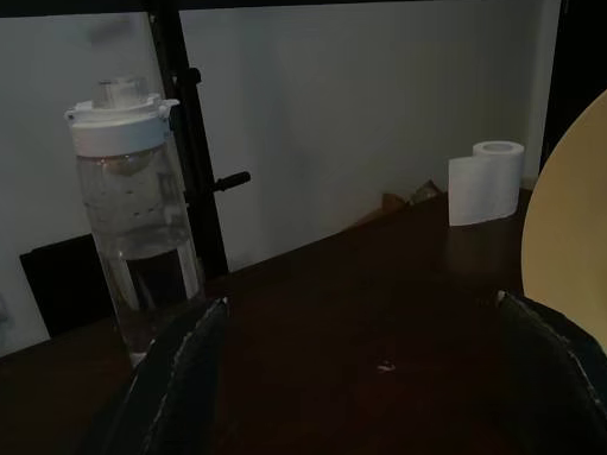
Q1. At what distance from the camera does the point at [587, 166] appear? Tell me briefly.
A1. 25 centimeters.

Q2. Measure the straight-line distance from the point at [587, 166] to the point at [133, 346]. Tell me briefly.
A2. I get 36 centimeters.

Q3. What distance is the point at [449, 443] from the camera at? Tell me briefly.
A3. Around 32 centimeters.

